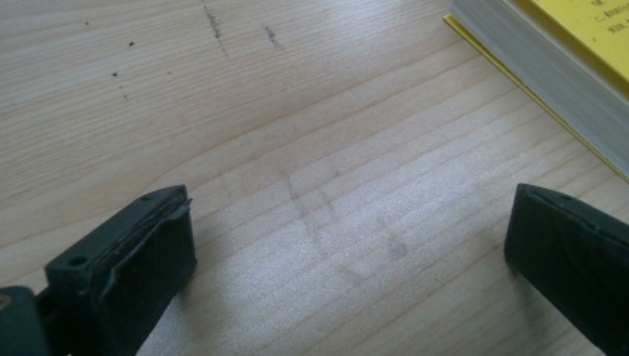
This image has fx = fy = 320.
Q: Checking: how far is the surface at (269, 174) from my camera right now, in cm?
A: 10.8 cm.
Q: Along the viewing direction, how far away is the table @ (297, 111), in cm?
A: 11.9 cm.
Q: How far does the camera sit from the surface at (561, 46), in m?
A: 0.105 m.
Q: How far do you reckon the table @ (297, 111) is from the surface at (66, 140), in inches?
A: 3.3 in.
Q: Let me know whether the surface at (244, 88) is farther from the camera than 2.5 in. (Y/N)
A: Y.
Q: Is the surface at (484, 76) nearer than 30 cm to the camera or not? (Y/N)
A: Y.
